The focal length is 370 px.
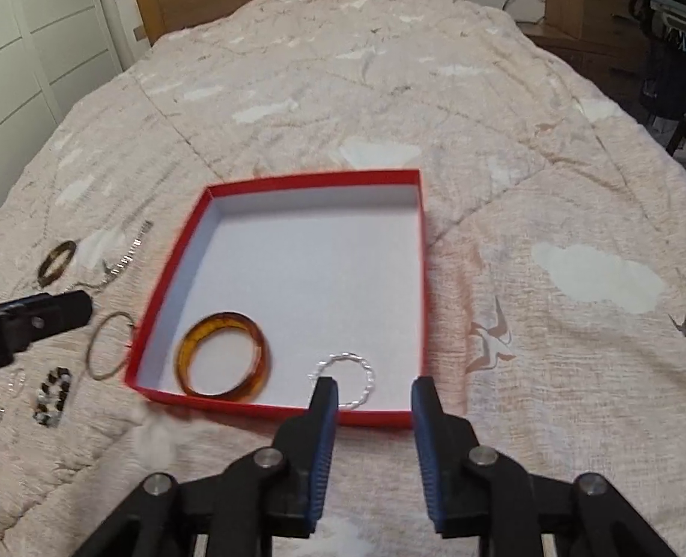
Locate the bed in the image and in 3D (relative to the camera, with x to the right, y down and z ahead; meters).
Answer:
(560, 367), at (0.137, 0.056, 0.199)

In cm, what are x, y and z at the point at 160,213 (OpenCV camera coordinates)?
(-21.7, -7.8, 39.6)

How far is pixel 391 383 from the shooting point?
0.227 m

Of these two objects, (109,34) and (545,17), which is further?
(109,34)

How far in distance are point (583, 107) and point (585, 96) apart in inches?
1.64

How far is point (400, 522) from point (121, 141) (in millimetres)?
777

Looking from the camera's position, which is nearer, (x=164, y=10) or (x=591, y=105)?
(x=591, y=105)

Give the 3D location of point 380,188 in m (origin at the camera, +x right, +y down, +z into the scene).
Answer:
(0.032, -0.079, 0.316)

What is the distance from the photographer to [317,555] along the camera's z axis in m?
0.155

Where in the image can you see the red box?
[284,410]

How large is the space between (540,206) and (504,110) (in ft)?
0.699

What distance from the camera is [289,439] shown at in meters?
0.085

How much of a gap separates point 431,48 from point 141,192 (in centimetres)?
65.0

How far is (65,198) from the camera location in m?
0.514

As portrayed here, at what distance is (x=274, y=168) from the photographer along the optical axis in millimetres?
406

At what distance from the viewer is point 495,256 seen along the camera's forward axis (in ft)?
0.863

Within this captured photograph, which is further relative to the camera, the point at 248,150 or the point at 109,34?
the point at 109,34

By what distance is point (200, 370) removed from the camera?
258 millimetres

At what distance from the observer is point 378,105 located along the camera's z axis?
50.0cm
